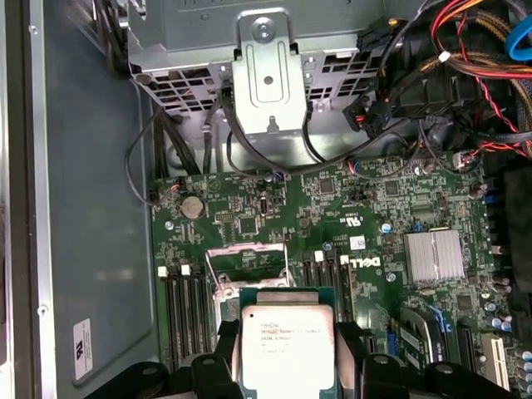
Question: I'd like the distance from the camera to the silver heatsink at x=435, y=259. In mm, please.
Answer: 281 millimetres.

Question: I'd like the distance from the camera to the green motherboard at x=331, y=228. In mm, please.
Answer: 296 millimetres.

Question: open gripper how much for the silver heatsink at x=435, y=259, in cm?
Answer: 4.6 centimetres.

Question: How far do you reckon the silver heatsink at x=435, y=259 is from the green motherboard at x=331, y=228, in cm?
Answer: 9.2 centimetres.

